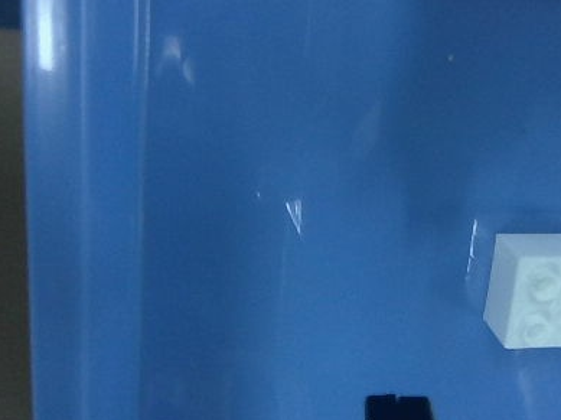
As far as I can tell, pixel [188, 399] is 22.5 centimetres from the camera.
As far as I can tell, pixel [64, 214] is 17.1 centimetres from the camera.
As far as I can tell, pixel [472, 121] is 20.1 centimetres from the camera.
As far as I can tell, pixel [540, 176] is 20.9 centimetres from the camera.
As far as I can tell, pixel [276, 126] is 19.7 centimetres from the camera.
As far as I can tell, pixel [72, 130] is 16.4 centimetres from the camera.
